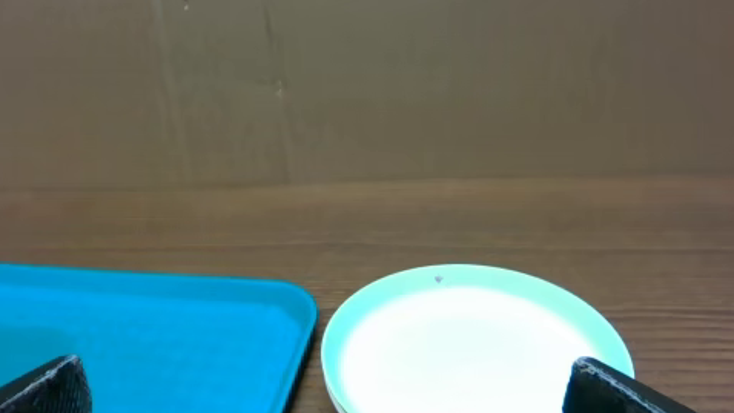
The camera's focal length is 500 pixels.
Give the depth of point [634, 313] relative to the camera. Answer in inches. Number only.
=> 14.9
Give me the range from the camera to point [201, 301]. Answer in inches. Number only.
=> 16.4
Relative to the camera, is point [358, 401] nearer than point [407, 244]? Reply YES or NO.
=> YES
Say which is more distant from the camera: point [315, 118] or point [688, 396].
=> point [315, 118]
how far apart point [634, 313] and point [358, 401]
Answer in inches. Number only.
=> 8.5
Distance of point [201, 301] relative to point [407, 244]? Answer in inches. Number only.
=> 7.8
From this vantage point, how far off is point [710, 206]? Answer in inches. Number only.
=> 20.3
